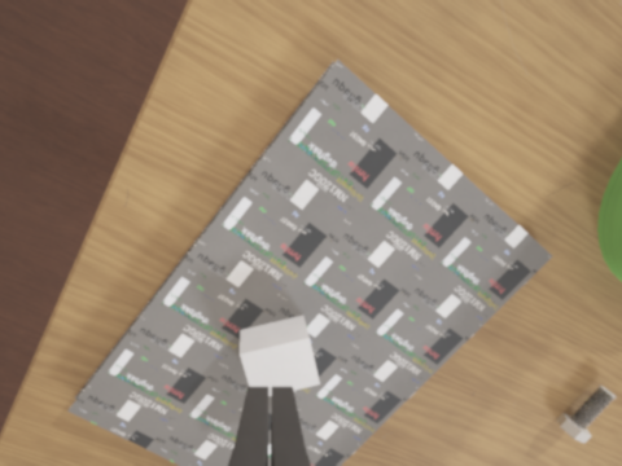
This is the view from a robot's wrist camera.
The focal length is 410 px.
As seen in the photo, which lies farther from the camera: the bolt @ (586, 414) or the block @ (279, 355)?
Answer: the bolt
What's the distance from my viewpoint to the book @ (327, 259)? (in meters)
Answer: 0.203 m
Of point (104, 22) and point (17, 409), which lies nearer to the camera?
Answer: point (17, 409)
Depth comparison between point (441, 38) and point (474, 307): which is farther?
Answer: point (474, 307)
